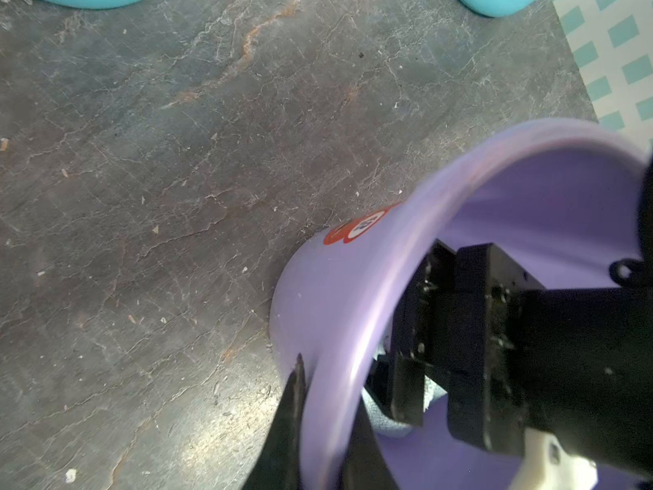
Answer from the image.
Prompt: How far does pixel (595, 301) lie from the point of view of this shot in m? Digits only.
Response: 0.102

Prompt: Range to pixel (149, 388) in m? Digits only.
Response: 0.208

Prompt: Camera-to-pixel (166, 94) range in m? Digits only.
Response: 0.228

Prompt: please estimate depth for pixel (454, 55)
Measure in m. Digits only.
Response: 0.357

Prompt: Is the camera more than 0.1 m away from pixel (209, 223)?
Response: yes

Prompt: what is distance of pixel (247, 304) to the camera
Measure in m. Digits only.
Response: 0.239

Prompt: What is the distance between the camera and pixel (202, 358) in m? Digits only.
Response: 0.223

